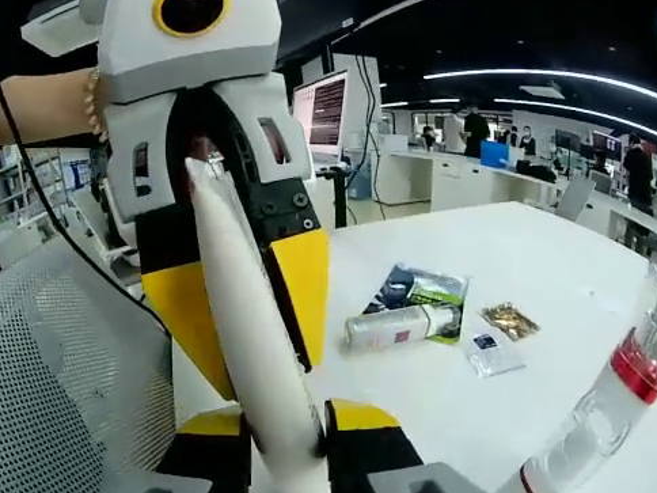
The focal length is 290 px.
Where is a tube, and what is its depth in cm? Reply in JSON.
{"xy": [253, 347], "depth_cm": 7.9}
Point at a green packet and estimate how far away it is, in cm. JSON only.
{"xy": [422, 292], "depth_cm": 34.8}
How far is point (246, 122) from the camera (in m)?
0.106
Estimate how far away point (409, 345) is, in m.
0.270
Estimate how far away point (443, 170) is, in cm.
248.2
